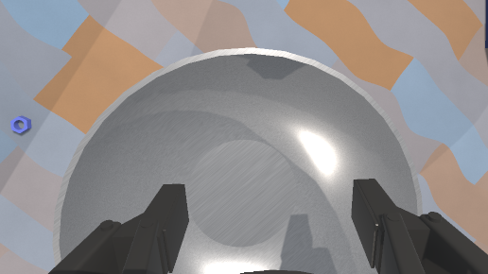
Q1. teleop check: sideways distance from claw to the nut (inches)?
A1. 6.4 inches to the left

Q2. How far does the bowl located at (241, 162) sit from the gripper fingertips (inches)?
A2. Approximately 3.2 inches

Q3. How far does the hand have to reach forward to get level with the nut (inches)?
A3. Approximately 2.7 inches

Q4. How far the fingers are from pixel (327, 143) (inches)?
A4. Approximately 3.2 inches

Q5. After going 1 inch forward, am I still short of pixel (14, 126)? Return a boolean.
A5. True

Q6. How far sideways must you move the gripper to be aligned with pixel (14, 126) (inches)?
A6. 6.4 inches to the left

